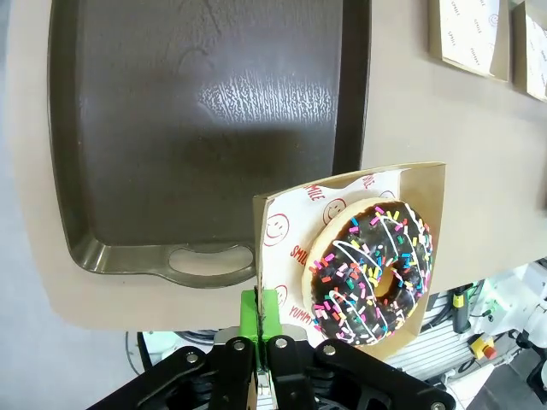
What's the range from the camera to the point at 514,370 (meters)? 2.383
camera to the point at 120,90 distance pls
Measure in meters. 0.239
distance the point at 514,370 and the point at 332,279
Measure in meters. 4.009
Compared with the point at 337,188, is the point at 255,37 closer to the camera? No
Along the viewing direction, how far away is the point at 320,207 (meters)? 0.152
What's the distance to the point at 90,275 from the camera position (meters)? 0.299
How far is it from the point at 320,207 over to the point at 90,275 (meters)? 0.276
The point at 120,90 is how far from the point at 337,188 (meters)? 0.210
